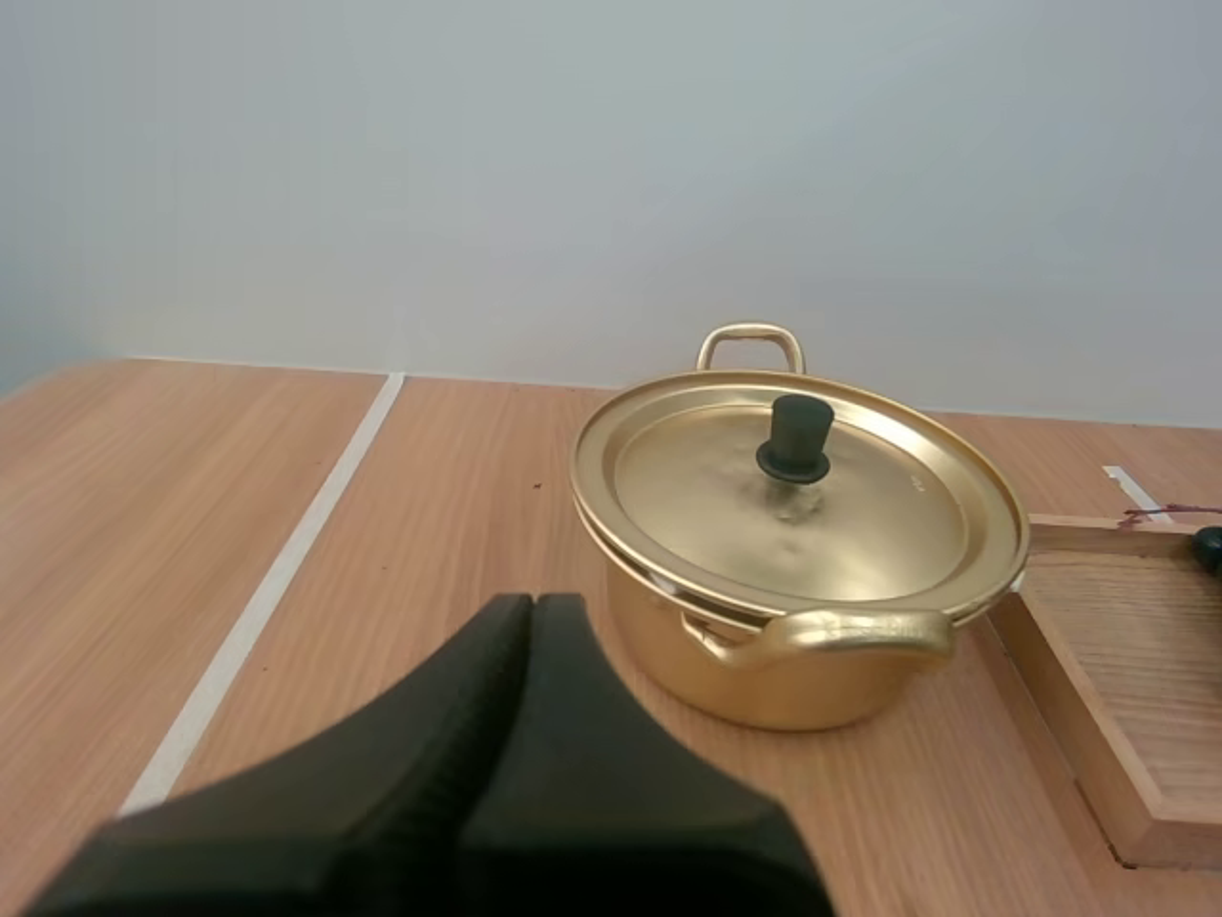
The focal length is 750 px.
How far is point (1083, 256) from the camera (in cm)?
43.9
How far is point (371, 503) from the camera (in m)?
0.374
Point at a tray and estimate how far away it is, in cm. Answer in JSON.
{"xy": [1110, 631], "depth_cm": 31.5}
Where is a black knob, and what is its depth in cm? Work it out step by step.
Location: (791, 457)
Edge pixels: (791, 482), (798, 396)
Size in the image = sqrt((798 - 791)^2 + (482 - 396)^2) = 86 px
Actual size: about 3.3 cm
Distance from the camera = focal length * actual size / size in the image = 750 * 3.3 / 86 = 28.8 cm
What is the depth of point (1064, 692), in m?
0.275
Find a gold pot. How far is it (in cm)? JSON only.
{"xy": [799, 533], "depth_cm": 26.1}
